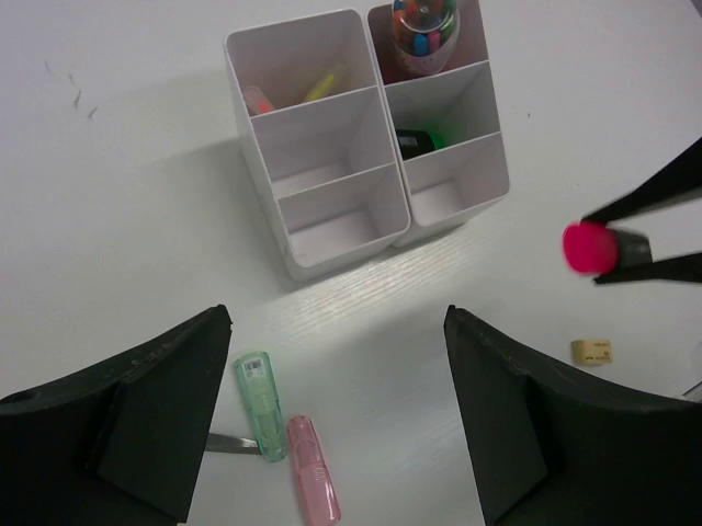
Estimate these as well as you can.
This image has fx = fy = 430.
Work out which of point column 663, row 317 and point column 614, row 209 is closer to the camera.

That's point column 614, row 209.

I want to know how far point column 551, row 153 is from point column 663, row 317.

I'd say 20.8 centimetres.

How far off is point column 124, row 181 from point column 508, row 271?

That's roughly 35.9 centimetres.

